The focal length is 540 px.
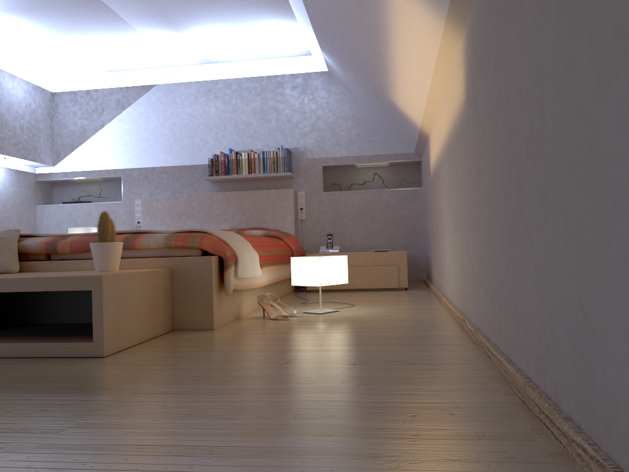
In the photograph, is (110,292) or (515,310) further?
(110,292)

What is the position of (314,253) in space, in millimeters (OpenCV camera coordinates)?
(3, 165, 5122)

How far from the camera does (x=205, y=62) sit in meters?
5.77

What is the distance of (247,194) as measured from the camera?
18.5 feet

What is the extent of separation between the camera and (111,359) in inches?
78.6

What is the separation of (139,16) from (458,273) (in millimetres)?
3548

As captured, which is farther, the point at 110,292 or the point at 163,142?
the point at 163,142

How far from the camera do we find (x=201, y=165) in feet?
19.1

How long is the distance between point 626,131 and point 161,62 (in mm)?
5670

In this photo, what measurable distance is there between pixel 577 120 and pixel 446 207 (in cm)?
226

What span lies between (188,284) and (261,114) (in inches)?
135

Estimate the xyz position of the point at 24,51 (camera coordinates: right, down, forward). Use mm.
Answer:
(-2825, -1796, 5302)

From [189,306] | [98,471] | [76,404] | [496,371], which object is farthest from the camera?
[189,306]

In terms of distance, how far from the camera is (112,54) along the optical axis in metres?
5.46

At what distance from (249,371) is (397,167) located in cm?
440

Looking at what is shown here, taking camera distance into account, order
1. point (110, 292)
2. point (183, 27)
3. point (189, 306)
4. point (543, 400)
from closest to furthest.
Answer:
point (543, 400)
point (110, 292)
point (189, 306)
point (183, 27)

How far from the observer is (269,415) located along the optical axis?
1.26 metres

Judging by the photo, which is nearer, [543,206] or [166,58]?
[543,206]

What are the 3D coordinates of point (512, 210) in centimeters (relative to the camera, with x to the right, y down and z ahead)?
(53, -7, 144)

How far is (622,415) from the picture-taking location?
0.78m

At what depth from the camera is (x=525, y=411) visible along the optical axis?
4.02ft

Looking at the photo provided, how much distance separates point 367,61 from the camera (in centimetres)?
395

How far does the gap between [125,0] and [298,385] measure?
3875 millimetres
